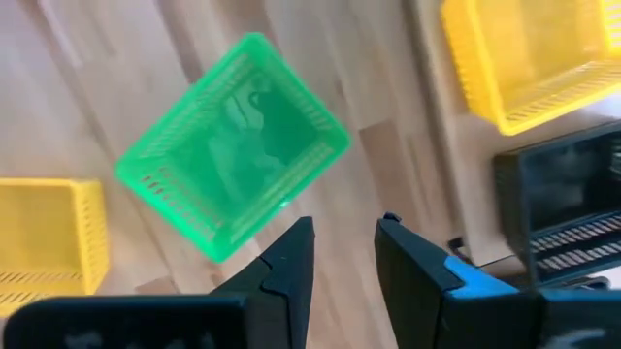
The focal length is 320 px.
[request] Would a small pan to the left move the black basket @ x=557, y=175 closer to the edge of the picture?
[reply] yes
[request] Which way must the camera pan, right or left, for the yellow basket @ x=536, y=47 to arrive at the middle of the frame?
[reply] right
